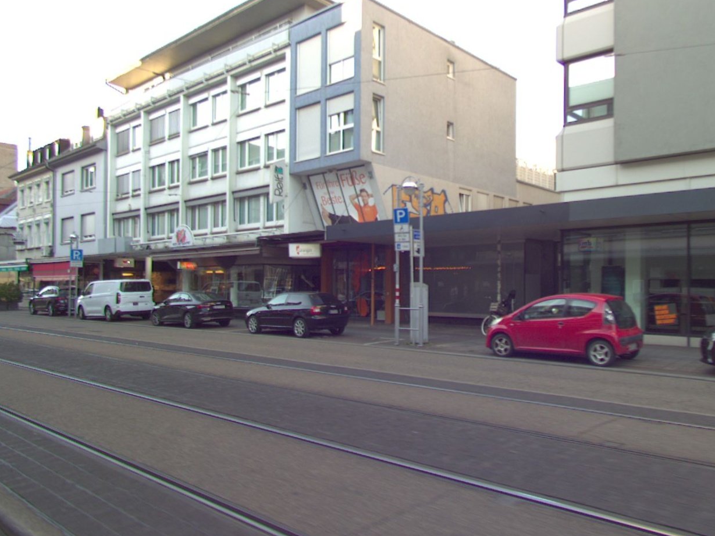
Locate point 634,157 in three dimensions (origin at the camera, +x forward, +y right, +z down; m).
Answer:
(15.10, 7.38, -2.87)

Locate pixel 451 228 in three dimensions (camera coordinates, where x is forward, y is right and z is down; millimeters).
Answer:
(17329, 2831, -1146)

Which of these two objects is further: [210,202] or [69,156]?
[69,156]

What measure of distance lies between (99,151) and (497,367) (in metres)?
34.7

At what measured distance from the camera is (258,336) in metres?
19.6

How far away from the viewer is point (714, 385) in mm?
9251

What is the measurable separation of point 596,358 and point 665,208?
4.14 meters

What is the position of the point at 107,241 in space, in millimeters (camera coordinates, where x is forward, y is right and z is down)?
(36833, -15333, -1565)

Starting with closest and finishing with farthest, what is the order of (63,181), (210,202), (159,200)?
(210,202), (159,200), (63,181)

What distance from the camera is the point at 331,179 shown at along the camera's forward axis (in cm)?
2482

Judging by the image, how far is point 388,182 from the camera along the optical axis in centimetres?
2353

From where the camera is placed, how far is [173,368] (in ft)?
33.8

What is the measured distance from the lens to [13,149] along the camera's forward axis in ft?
256

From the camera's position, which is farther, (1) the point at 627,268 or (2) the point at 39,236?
(2) the point at 39,236

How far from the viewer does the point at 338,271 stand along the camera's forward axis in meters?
27.0

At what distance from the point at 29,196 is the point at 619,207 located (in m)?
48.2

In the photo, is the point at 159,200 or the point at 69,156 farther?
the point at 69,156

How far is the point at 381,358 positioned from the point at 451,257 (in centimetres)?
1041

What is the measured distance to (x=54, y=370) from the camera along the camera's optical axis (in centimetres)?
1005

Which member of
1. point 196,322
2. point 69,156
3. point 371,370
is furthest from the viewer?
point 69,156

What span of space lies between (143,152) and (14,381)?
28.4m

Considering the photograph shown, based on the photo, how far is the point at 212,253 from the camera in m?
26.8

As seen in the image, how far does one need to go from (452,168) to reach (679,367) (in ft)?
55.7
